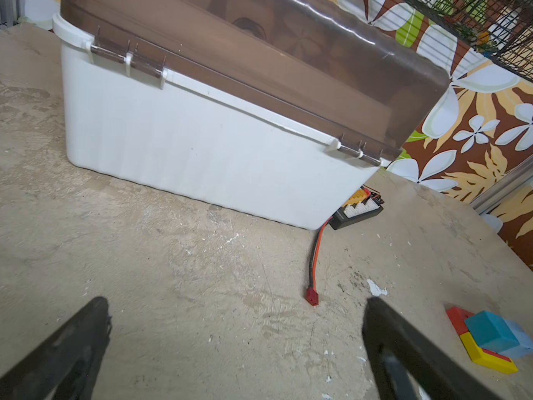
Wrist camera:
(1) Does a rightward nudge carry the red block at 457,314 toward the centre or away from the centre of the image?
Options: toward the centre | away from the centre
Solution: away from the centre
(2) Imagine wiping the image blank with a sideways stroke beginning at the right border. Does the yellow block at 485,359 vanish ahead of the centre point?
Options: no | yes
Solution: yes
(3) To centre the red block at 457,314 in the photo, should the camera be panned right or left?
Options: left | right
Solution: right
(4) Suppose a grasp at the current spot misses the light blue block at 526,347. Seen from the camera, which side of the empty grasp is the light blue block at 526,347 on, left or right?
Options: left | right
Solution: right
